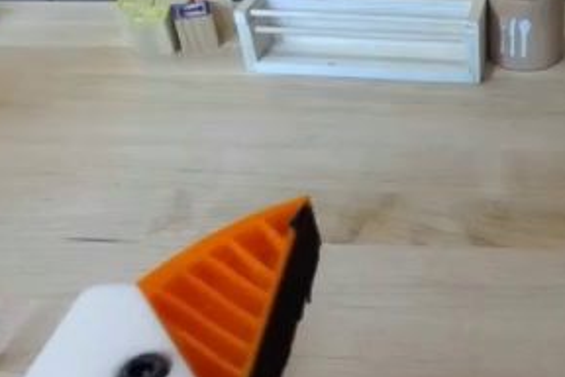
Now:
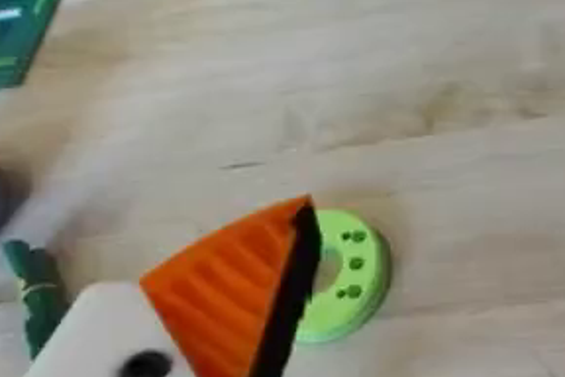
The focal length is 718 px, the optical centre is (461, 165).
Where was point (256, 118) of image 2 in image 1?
[138, 191]
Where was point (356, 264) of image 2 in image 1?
out of view
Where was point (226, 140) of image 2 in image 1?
[91, 209]
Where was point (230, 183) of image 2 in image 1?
[74, 258]
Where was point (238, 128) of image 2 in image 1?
[111, 198]
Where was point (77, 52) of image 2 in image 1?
out of view
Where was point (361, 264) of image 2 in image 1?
out of view
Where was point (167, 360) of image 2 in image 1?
on the gripper
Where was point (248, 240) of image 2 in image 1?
on the gripper
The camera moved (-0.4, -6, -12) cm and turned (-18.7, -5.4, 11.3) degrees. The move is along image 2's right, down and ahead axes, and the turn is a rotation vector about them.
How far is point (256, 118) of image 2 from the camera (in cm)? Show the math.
In image 1: (138, 191)
Lens distortion: small
Without the rotation = (138, 191) rotated by (18.7, 5.4, -11.3) degrees = (197, 13)
Disparity in y = 13 - 118 = -105 px
Pixels from centre = 13 - 165 = -152 px
Depth = (focal length * move down - pixels from centre * move ahead) / disparity = (718 * (-6) - (-152) * (-12)) / (-105) = (-4308 - 1824) / (-105) = -6132 / (-105) = 58.4 cm
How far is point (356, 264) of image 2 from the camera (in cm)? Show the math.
In image 1: out of view, so can't triangulate
Estimated depth ~ 47.4 cm
